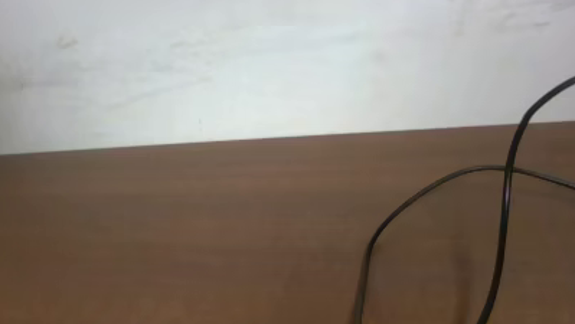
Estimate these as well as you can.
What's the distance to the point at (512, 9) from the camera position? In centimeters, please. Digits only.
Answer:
52.4
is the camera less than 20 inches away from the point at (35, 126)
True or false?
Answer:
false
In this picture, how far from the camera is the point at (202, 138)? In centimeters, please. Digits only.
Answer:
70.0
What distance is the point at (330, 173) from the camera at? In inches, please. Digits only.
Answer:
21.4
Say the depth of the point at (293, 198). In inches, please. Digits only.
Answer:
20.0
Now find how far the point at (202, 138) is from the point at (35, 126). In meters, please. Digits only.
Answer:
0.311
